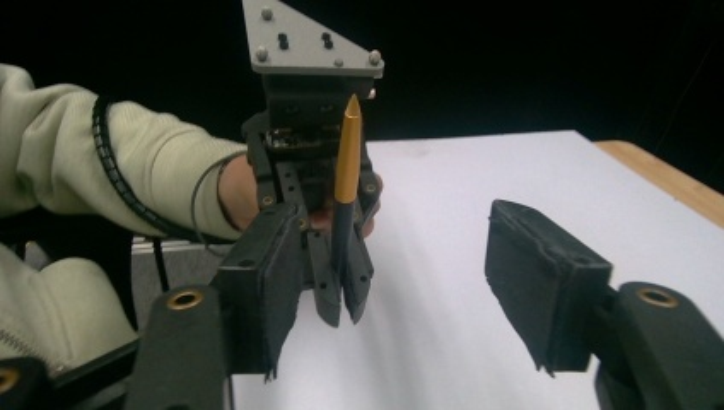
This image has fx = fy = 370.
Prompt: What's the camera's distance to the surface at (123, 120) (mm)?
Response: 344 mm

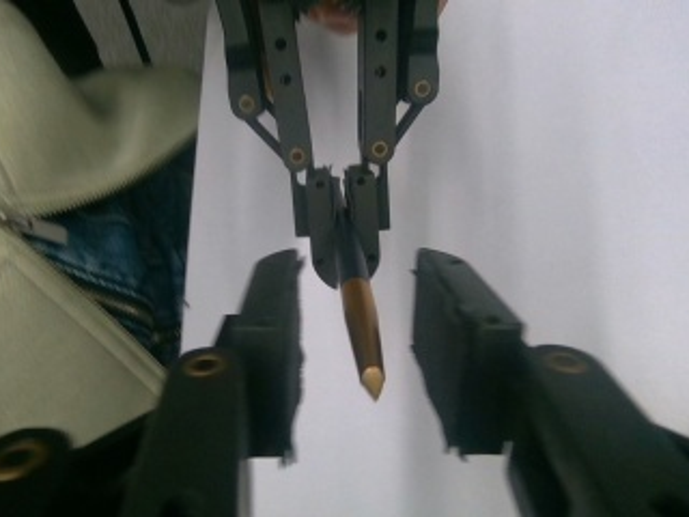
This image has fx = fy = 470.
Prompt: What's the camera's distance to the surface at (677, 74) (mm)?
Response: 263 mm

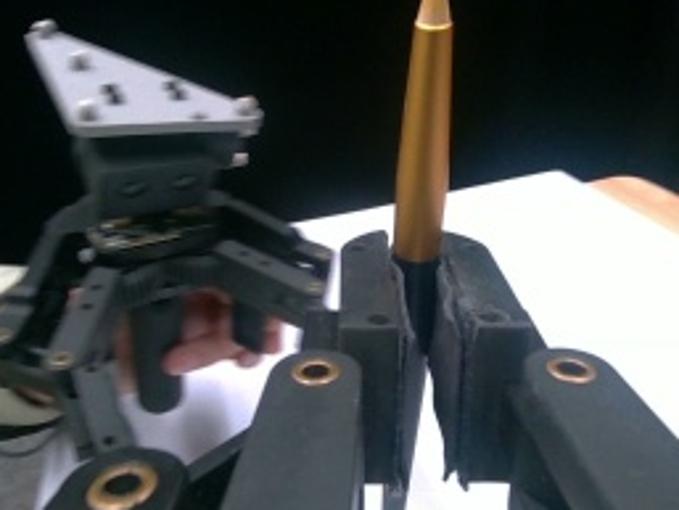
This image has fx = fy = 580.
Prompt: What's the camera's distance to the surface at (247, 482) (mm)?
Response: 53 mm

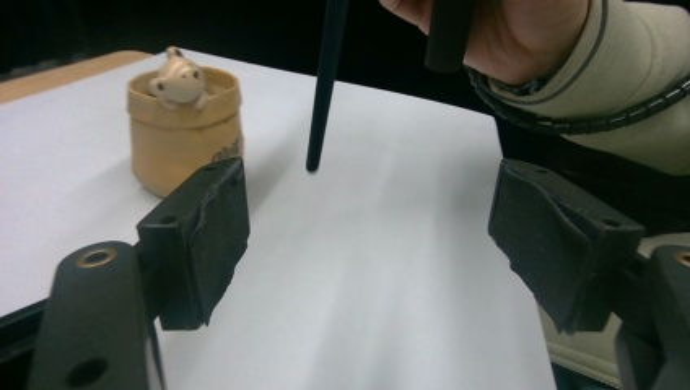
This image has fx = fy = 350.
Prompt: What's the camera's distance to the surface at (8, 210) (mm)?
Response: 237 mm

